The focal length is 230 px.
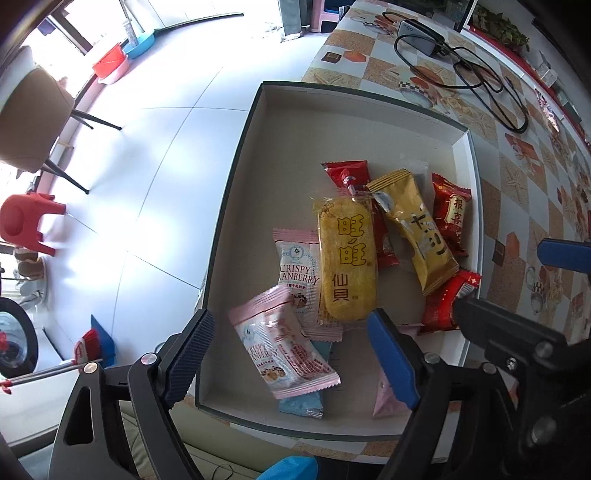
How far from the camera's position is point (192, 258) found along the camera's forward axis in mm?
763

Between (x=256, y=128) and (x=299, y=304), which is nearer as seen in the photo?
(x=299, y=304)

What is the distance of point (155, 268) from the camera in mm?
772

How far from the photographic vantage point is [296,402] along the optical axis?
15.2cm

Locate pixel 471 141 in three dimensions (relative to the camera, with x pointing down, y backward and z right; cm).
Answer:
(-10.5, -14.4, 17.1)

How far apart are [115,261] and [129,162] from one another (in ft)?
1.60

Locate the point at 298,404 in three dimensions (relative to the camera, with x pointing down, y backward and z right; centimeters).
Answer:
(12.2, -15.2, 0.6)

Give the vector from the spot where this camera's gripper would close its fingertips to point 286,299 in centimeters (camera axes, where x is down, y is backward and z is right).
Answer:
(-0.4, -1.6, -0.2)

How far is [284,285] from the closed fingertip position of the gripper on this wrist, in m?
0.02

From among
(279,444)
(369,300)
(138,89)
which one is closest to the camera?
(369,300)

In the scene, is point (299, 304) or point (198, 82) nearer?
point (299, 304)

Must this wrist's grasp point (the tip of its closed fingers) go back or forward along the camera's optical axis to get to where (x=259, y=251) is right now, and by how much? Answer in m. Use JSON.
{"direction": "forward", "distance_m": 0.047}

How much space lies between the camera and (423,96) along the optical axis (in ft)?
0.61

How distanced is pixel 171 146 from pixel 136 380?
3.420ft

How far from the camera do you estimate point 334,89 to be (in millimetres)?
160

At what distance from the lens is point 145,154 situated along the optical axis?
84.3cm

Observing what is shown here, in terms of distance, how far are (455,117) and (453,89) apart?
66 millimetres

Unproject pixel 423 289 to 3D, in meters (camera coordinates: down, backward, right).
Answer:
(0.027, -0.143, 0.096)

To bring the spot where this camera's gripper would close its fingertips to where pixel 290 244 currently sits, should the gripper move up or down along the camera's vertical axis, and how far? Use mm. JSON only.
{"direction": "up", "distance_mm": 40}

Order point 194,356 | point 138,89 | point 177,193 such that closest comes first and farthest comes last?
point 194,356 → point 177,193 → point 138,89

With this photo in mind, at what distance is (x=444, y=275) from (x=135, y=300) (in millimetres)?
1002

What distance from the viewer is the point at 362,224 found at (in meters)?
0.14

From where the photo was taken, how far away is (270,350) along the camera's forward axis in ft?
0.45

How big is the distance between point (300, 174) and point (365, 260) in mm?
92

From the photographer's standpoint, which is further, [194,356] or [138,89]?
[138,89]

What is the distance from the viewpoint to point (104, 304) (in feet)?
2.58

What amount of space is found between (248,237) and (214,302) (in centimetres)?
5.8
